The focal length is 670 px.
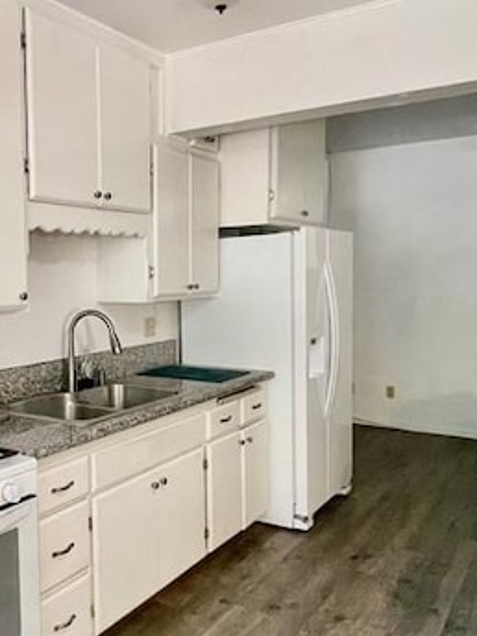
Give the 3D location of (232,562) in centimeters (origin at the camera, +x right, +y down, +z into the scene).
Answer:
(-6, 122, 334)

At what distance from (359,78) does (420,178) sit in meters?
3.46

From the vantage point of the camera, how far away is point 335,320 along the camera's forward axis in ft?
12.9

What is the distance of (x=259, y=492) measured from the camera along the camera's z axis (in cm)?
362

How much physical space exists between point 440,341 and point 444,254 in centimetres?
73

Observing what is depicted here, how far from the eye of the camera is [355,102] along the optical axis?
2911mm

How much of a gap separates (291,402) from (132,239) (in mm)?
1222

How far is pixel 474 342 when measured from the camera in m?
6.10

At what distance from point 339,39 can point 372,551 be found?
2.44 meters

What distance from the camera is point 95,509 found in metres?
2.36

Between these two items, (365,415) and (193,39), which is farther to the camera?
(365,415)

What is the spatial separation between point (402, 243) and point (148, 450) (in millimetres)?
4186

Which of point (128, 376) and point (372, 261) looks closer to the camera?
point (128, 376)

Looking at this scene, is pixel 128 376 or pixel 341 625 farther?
pixel 128 376

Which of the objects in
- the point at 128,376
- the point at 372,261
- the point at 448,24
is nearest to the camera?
the point at 448,24

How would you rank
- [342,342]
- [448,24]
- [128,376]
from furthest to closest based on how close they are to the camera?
[342,342], [128,376], [448,24]

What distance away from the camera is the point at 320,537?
3734 millimetres

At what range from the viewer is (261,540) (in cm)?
363

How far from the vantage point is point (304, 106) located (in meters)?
2.97

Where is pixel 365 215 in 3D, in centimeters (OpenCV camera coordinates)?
(105, -90, 640)

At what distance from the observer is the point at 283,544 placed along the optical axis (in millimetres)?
3600

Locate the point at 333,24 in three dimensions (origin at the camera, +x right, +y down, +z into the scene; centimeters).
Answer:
(35, -117, 290)

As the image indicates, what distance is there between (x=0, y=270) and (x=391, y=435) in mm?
4569
